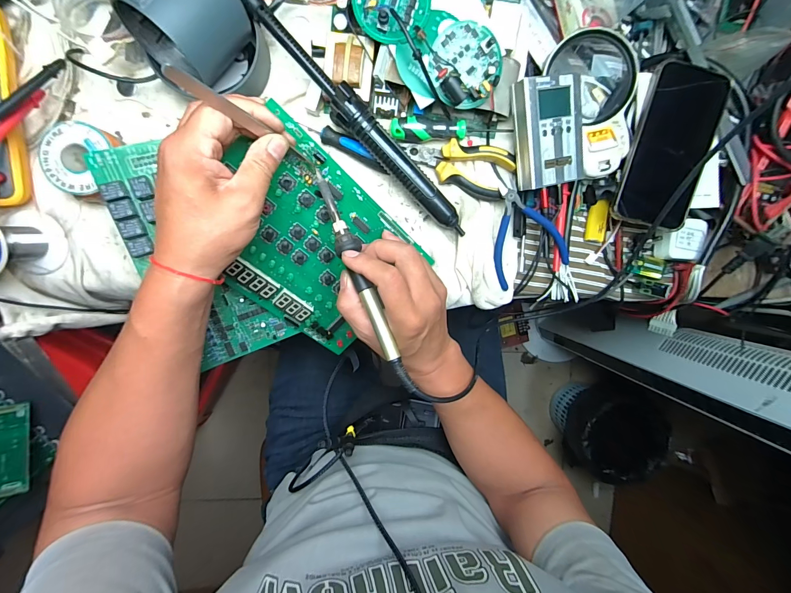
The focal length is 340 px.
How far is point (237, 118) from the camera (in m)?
0.251
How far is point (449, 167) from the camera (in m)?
0.362
